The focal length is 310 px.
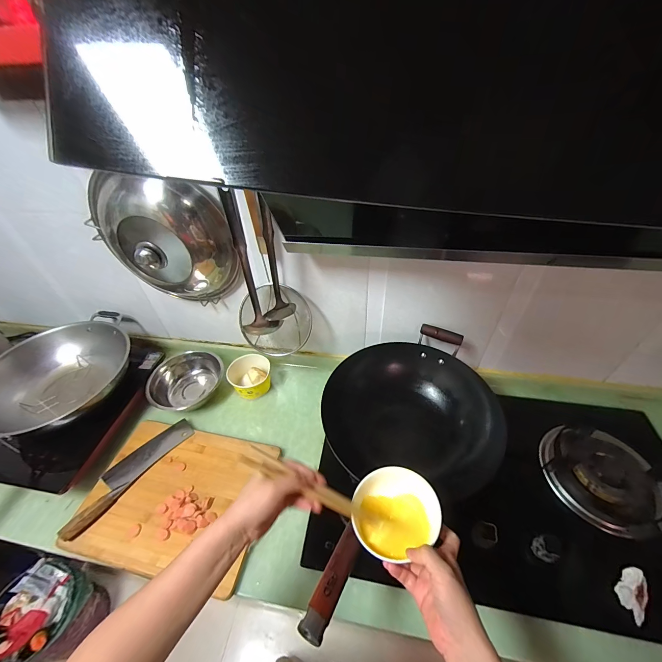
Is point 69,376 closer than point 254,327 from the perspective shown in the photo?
No

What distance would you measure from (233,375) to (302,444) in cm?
27.4

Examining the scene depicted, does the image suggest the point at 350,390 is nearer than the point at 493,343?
Yes

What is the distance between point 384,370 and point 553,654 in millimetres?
526

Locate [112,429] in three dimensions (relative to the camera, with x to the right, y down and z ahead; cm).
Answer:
(-53.4, 24.2, 75.3)

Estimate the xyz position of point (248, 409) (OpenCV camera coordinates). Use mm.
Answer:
(-218, 207, 813)

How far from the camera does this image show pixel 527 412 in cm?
80.3

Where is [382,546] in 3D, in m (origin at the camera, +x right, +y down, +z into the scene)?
(0.064, 0.271, 0.386)

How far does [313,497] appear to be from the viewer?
378mm

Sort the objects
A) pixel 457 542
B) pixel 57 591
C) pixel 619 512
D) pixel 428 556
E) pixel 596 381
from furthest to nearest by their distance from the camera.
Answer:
pixel 57 591
pixel 596 381
pixel 619 512
pixel 457 542
pixel 428 556

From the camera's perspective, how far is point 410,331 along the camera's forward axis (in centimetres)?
76.1

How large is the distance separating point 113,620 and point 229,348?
26.06 inches

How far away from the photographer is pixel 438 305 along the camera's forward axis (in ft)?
2.359

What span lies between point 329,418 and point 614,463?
0.607 meters

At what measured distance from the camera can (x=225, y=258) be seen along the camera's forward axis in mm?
702

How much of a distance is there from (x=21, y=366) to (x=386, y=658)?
4.658 feet

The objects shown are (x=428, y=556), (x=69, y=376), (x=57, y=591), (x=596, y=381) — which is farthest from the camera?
(x=57, y=591)

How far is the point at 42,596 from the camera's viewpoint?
3.330ft

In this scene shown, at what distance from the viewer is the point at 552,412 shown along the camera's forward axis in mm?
784

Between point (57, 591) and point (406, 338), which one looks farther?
point (57, 591)

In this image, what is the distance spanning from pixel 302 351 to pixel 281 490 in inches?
22.00

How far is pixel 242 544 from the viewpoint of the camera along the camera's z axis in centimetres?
35.1

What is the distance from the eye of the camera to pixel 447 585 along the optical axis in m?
0.323
